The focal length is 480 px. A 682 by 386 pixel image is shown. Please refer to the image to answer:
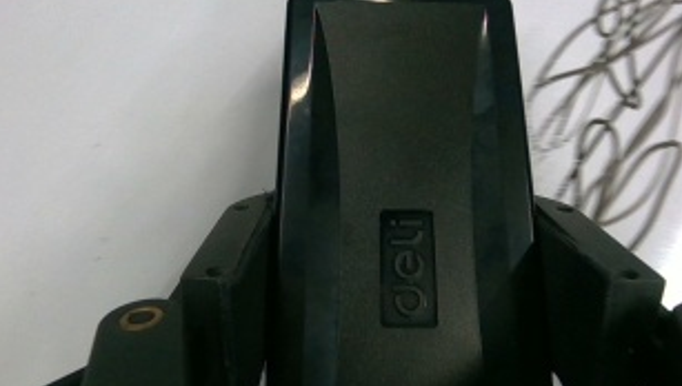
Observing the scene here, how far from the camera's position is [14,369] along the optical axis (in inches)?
4.91

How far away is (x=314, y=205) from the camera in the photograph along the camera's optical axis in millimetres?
80

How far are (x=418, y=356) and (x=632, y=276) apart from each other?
0.104 ft

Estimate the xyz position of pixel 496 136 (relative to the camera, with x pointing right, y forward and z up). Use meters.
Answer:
(0.027, 0.083, 0.010)

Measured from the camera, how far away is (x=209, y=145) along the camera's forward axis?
0.138 m

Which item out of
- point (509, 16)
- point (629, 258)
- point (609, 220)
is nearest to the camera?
point (629, 258)

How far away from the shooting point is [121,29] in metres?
0.152

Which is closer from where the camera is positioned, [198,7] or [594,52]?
[594,52]

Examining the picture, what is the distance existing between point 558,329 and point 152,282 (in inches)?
3.92

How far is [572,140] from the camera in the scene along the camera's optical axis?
0.405 feet

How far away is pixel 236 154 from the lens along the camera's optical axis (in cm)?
13.6

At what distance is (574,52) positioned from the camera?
13.1cm

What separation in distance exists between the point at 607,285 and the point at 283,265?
47mm

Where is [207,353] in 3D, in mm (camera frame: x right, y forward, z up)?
(-18, 67, -22)

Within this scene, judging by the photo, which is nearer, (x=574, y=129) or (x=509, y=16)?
(x=509, y=16)

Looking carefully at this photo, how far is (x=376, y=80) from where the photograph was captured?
0.086 m

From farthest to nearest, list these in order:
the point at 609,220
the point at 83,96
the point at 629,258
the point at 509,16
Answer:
the point at 83,96, the point at 609,220, the point at 509,16, the point at 629,258

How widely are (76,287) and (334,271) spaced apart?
8.8 cm

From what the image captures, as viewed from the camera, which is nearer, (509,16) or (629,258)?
(629,258)

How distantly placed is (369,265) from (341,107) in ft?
0.092

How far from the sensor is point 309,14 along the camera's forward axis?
3.55 inches

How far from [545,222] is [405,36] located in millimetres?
41

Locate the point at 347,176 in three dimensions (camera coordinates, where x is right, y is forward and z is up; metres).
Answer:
(0.001, 0.081, 0.003)
